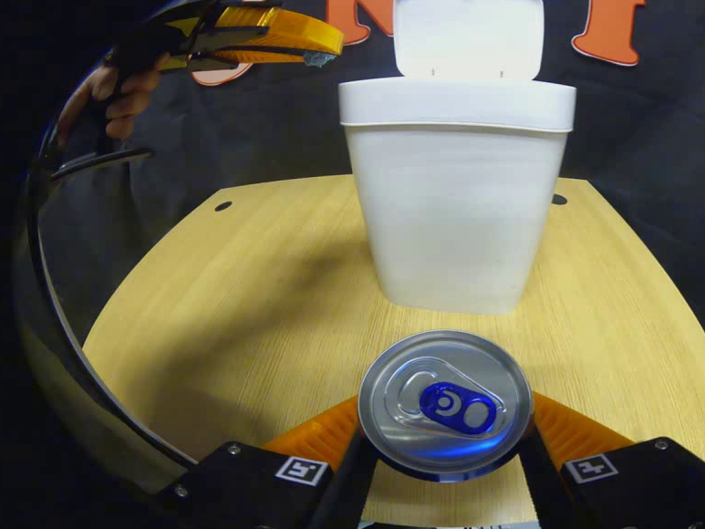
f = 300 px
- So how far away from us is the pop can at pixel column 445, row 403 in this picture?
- 9.8 centimeters
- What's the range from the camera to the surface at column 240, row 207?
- 68.1 centimeters
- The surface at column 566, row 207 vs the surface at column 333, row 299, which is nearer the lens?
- the surface at column 333, row 299
